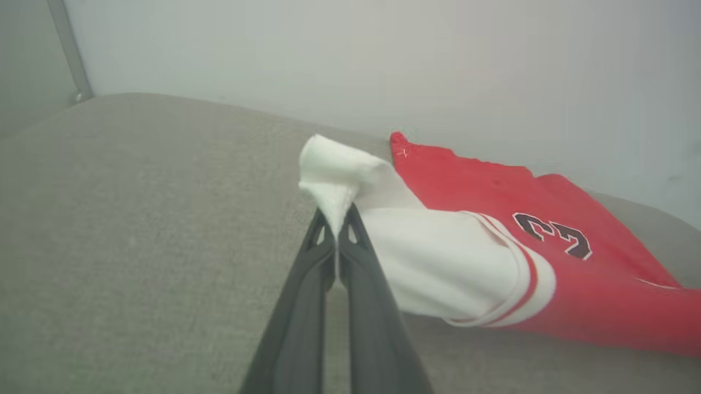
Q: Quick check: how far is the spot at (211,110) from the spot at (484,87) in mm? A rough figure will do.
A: 484
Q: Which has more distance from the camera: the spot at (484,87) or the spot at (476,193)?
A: spot at (484,87)
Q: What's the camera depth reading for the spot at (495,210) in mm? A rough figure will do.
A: 305
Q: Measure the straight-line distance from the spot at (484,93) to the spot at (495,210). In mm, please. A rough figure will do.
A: 321
